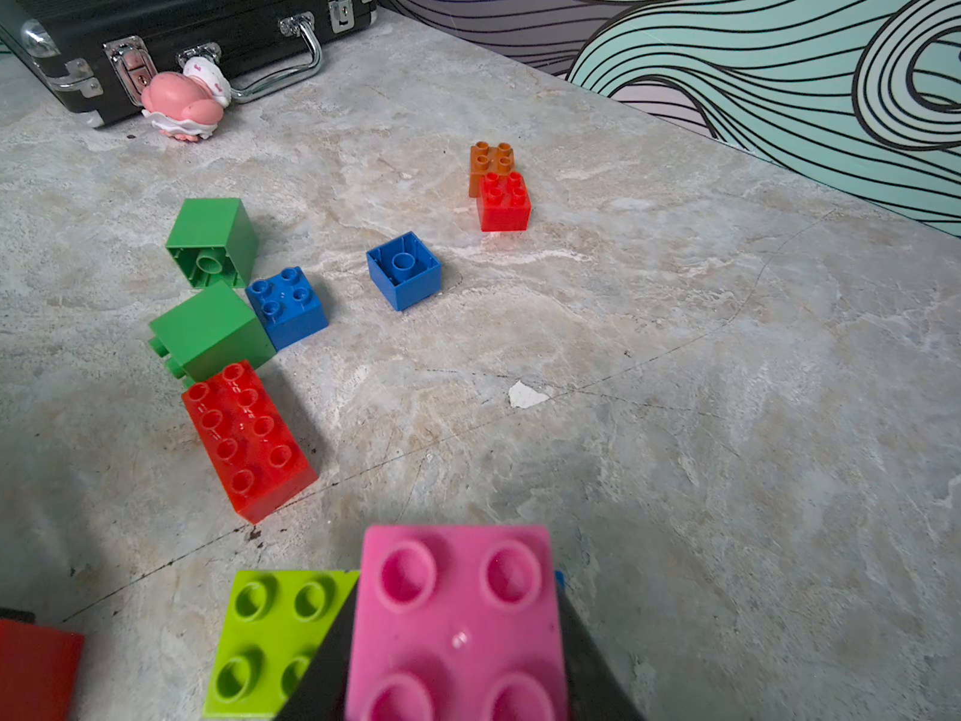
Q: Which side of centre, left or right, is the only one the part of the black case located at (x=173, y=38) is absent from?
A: right
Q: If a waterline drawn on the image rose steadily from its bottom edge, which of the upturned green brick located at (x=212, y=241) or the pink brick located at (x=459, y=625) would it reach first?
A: the pink brick
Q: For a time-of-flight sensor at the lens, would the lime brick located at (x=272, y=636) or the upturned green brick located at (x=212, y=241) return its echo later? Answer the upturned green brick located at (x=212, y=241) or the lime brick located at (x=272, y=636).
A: the upturned green brick
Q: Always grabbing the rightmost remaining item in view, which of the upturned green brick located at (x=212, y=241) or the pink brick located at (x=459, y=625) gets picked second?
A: the upturned green brick
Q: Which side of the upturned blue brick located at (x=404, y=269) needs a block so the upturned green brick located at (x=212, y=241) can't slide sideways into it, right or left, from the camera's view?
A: left
